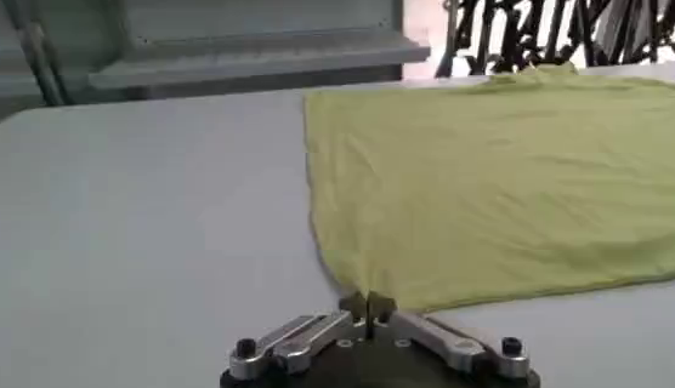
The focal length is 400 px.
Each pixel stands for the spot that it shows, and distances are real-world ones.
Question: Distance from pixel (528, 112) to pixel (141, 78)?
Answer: 95.4cm or so.

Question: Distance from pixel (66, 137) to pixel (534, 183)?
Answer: 51.1cm or so.

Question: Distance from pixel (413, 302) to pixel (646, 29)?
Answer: 164.5cm or so.

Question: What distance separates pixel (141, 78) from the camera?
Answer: Depth: 105.0cm.

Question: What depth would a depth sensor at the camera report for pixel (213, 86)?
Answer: 138.0cm.

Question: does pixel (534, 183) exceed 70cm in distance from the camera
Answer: No.

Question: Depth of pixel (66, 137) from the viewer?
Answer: It's 47.7cm away.

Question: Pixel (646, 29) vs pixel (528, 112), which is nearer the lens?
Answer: The nearer one is pixel (528, 112).

